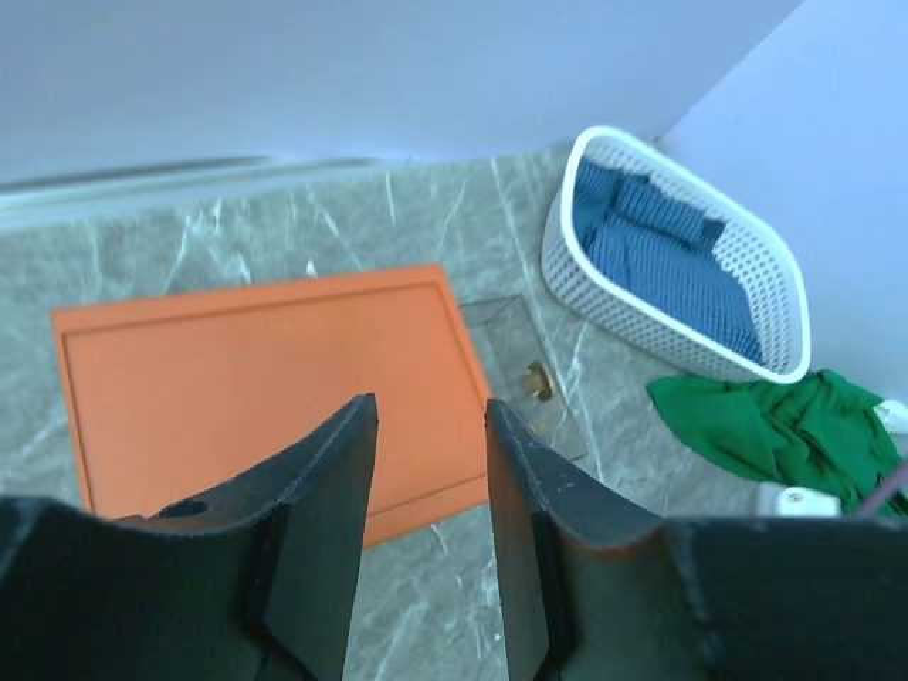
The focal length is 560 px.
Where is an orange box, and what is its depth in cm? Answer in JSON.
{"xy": [190, 386], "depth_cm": 29.2}
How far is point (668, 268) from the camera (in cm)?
65.7
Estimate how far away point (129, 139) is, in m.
0.454
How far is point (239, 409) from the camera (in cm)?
29.8
